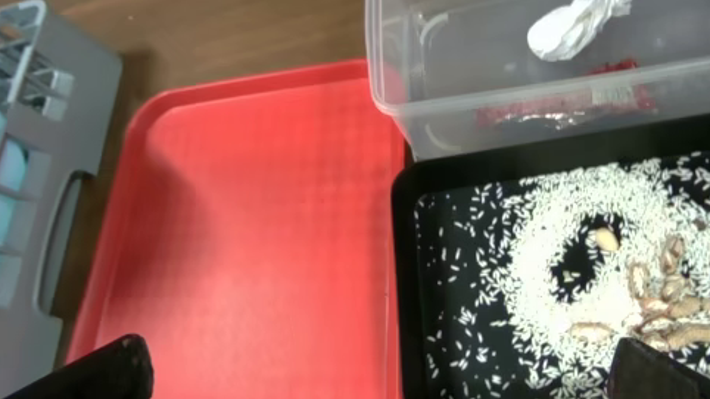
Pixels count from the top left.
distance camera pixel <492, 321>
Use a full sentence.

Pixel <492, 321> has a depth from the camera of 34.0 cm.

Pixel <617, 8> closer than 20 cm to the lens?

No

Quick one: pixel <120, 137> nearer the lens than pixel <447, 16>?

No

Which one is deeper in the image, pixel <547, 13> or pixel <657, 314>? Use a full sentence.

Ranking pixel <657, 314> and pixel <547, 13> by depth, the farther comes out as pixel <547, 13>.

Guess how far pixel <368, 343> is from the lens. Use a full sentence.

The depth of pixel <368, 343> is 36.5 cm.

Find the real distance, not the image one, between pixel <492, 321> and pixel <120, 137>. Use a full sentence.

distance from pixel <492, 321> to pixel <120, 137> is roughly 43.6 cm

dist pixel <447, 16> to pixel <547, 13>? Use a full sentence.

Measured in 3D, the distance from pixel <447, 16> to pixel <547, 13> is 9.1 cm.

